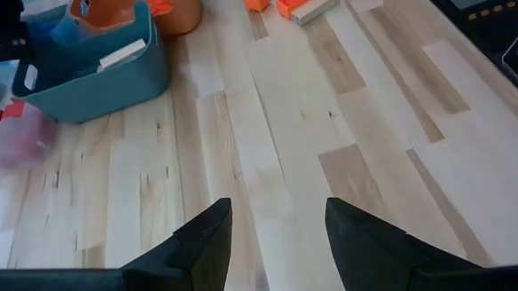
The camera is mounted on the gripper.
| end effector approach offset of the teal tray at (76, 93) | 291 millimetres |
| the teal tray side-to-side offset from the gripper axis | left by 245 millimetres |
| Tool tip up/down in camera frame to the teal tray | up |
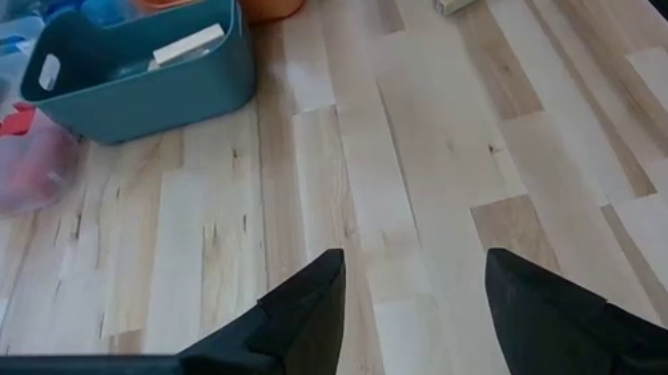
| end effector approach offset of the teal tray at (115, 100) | 292 millimetres |
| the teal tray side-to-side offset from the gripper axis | left by 245 millimetres |
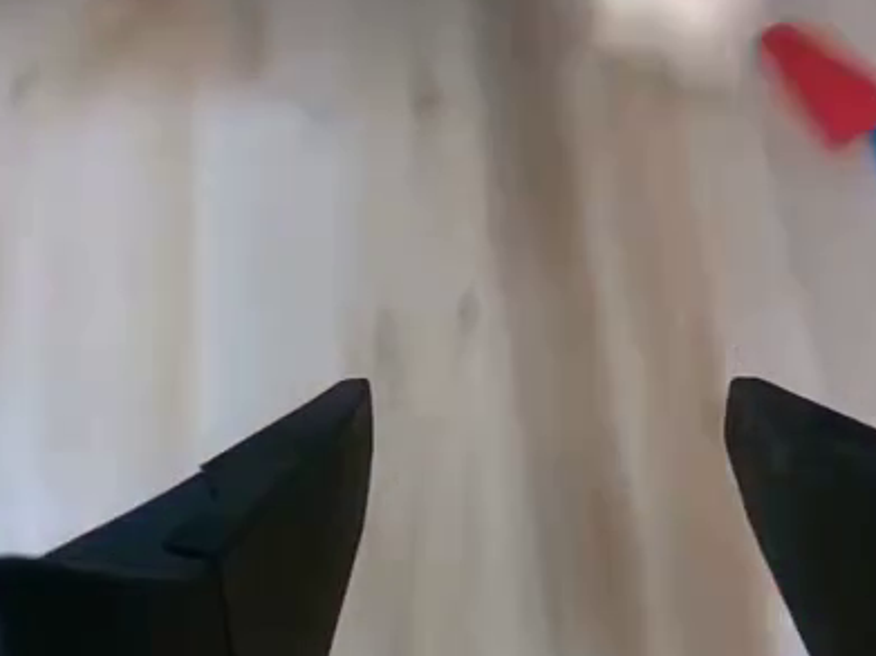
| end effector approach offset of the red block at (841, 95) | 215 millimetres |
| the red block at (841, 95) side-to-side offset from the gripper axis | right by 139 millimetres |
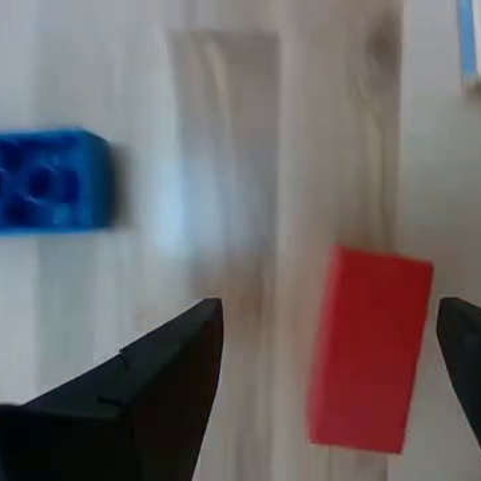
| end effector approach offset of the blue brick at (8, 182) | 38 millimetres |
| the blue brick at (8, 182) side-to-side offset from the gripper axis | left by 100 millimetres |
